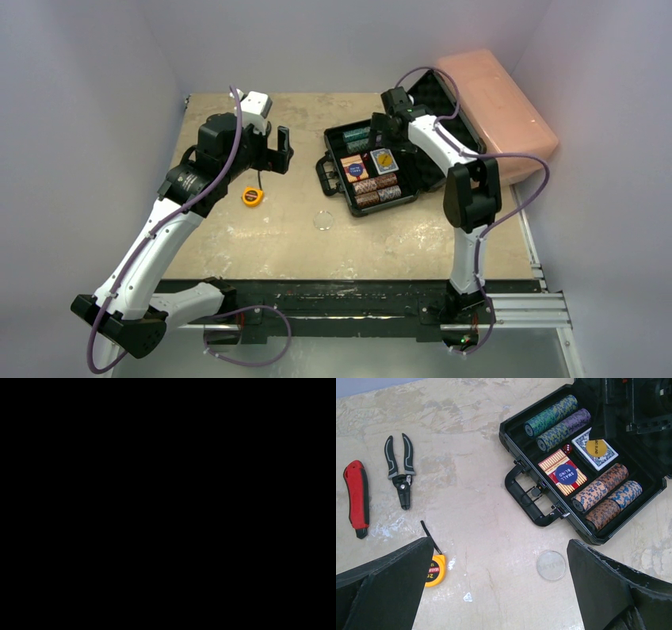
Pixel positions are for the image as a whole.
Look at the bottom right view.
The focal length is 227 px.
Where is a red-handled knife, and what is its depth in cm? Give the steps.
Pixel: (356, 496)
Edge pixels: (353, 461), (364, 538)
Apparent size = √((364 − 353)² + (538 − 461)²) = 78 px
Actual size ≈ 16.0 cm
Distance = focal length × actual size ÷ apparent size = 227 × 16.0 ÷ 78 = 46.6 cm
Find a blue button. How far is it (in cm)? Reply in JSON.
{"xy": [562, 472], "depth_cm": 48.1}
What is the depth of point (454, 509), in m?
0.473
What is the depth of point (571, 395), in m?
0.525
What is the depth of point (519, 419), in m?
0.501
